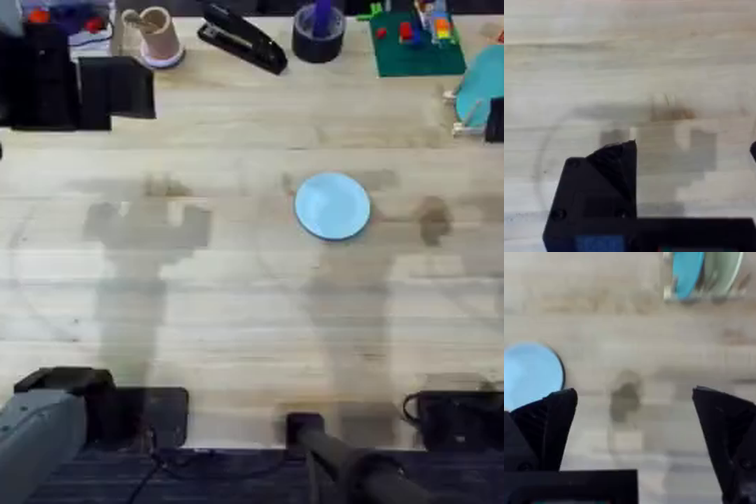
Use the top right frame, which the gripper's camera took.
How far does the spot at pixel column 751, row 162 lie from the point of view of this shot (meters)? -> 0.428m
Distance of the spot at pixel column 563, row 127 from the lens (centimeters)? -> 42.0cm
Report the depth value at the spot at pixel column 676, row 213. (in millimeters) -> 423mm
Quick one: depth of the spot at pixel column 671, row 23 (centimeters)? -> 43.3cm
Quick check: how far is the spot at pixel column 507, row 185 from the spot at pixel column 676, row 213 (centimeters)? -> 27.9cm
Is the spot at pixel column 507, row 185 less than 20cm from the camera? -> No
